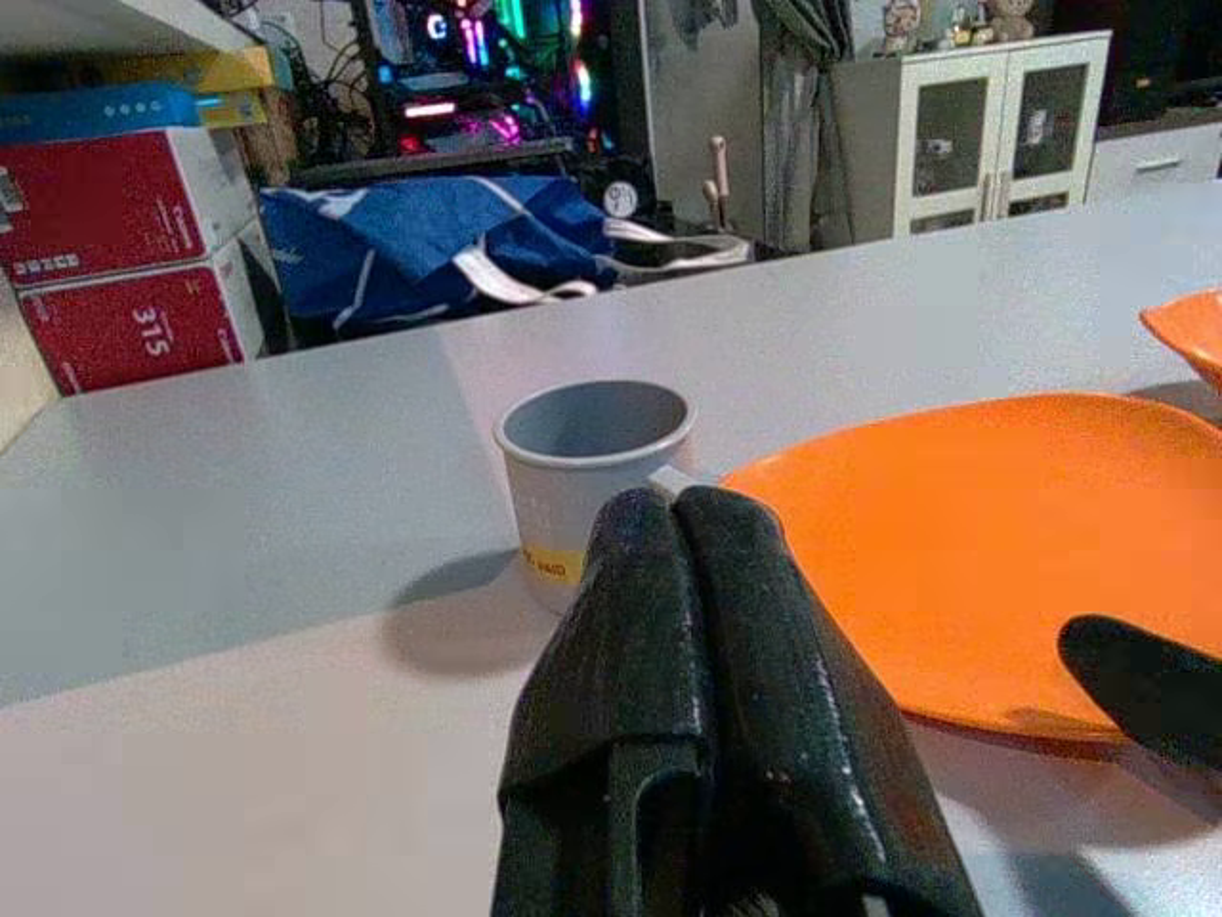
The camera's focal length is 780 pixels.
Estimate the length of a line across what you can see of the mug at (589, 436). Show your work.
Physical size ~ 8.1 cm
Edge pixels: (517, 525), (634, 381)
Size in pixels = sqrt((634 - 517)**2 + (525 - 381)**2) = 186 px
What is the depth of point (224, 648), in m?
0.325
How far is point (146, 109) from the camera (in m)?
0.637
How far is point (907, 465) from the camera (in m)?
0.364
